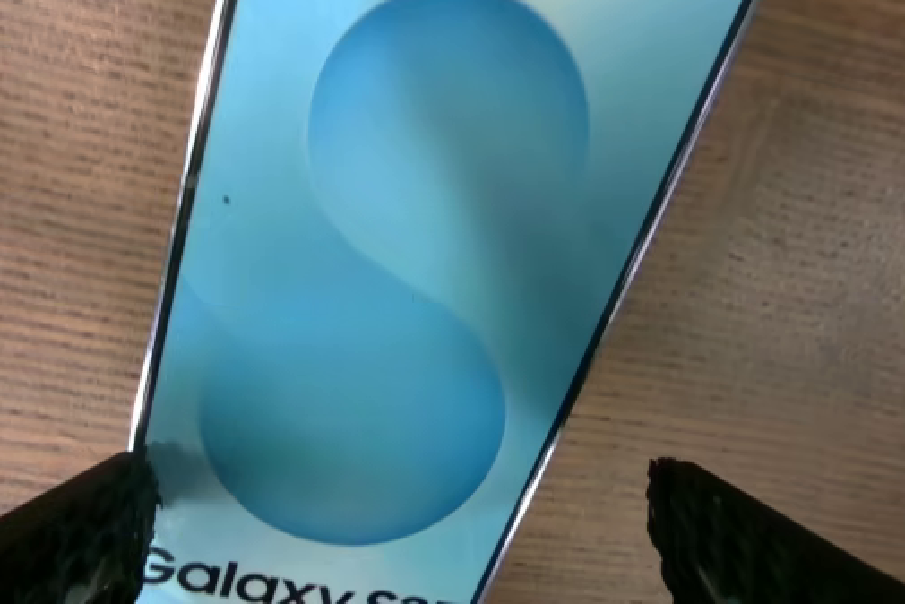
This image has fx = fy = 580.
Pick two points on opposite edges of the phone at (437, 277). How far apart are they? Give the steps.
Actual span ≈ 7.2 cm
Edges: (174, 225), (614, 312)
Span in pixels = sqrt((614 - 174)^2 + (312 - 225)^2) = 449 px
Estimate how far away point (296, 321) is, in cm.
9.3
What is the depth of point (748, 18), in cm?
9.2
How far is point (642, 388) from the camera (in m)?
0.11
